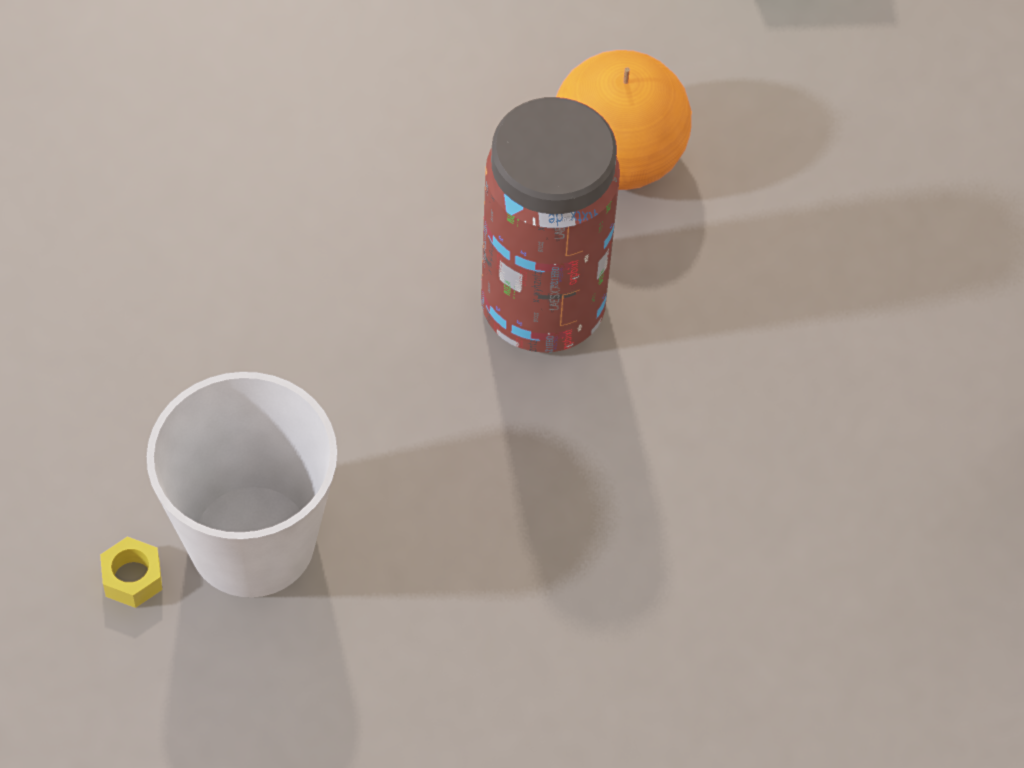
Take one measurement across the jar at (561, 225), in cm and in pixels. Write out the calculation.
True size: about 5.8 cm
Edge pixels: (484, 222), (613, 227)
Size in the image = sqrt((613 - 484)^2 + (227 - 222)^2) = 129 px
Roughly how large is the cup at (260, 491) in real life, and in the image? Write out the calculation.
True size: about 10.0 cm
Edge pixels: (201, 381), (303, 570)
Size in the image = sqrt((303 - 201)^2 + (570 - 381)^2) = 215 px
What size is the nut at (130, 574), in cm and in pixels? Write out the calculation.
True size: about 3.2 cm
Edge pixels: (127, 537), (134, 607)
Size in the image = sqrt((134 - 127)^2 + (607 - 537)^2) = 70 px
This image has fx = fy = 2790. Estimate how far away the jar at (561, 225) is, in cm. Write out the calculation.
Depth = focal length * true size / size in the image = 2790 * 5.8 / 129 = 125.4 cm
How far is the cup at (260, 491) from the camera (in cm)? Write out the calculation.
Depth = focal length * true size / size in the image = 2790 * 10.0 / 215 = 129.8 cm
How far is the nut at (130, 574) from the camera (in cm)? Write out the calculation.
Depth = focal length * true size / size in the image = 2790 * 3.2 / 70 = 127.5 cm
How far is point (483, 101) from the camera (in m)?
1.40
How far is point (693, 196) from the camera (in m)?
1.38
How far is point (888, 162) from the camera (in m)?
1.39
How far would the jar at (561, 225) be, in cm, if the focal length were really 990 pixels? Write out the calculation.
Depth = focal length * true size / size in the image = 990 * 5.8 / 129 = 44.5 cm
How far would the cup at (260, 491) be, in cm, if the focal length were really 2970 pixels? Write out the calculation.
Depth = focal length * true size / size in the image = 2970 * 10.0 / 215 = 138.1 cm
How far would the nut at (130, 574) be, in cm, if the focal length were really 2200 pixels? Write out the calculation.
Depth = focal length * true size / size in the image = 2200 * 3.2 / 70 = 100.6 cm
